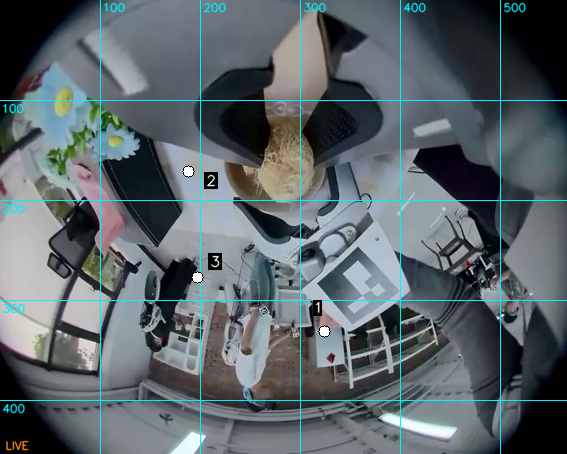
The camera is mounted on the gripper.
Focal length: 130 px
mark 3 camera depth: 2.30 meters
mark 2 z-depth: 0.19 meters
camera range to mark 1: 2.06 meters
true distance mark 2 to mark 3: 2.78 meters
